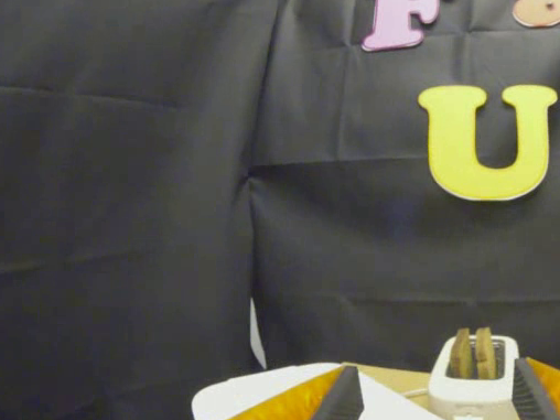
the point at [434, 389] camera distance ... 39 centimetres
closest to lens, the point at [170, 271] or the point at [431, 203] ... The point at [431, 203]
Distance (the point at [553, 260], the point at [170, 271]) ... 97 centimetres
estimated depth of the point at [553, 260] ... 61 centimetres
